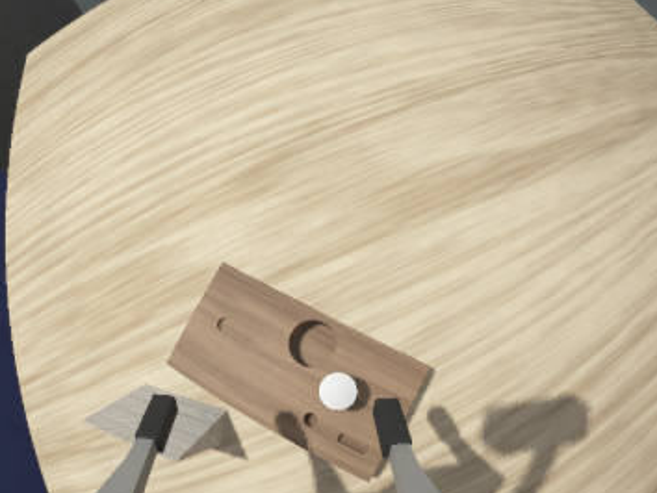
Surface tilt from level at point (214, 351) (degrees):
0
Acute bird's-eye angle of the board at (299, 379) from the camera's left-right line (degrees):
27
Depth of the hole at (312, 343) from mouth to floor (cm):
1.5
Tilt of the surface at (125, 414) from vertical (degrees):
21
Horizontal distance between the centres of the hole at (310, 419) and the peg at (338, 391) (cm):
2.5
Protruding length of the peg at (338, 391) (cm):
2.1
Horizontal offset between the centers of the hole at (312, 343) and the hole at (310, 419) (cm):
4.7
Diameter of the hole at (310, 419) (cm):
0.9
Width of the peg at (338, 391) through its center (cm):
2.1
